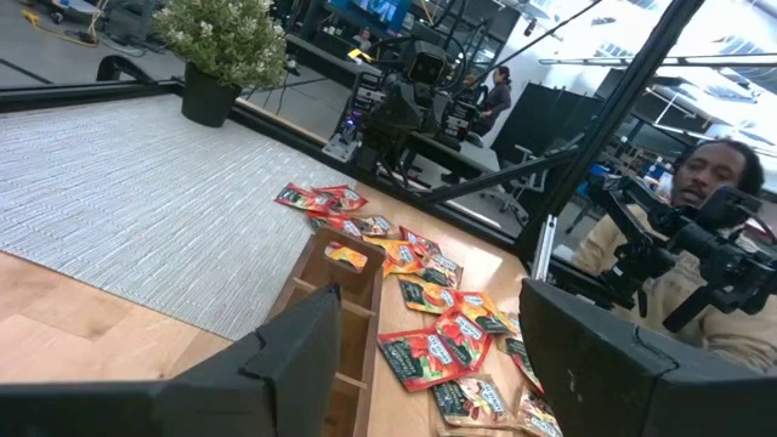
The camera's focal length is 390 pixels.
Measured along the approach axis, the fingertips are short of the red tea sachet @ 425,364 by 0.195 meters.
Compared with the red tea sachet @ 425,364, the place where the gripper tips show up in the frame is higher.
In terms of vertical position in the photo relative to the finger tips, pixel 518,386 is further down.
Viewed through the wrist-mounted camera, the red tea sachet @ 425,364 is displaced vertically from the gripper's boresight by 0.188 meters down.
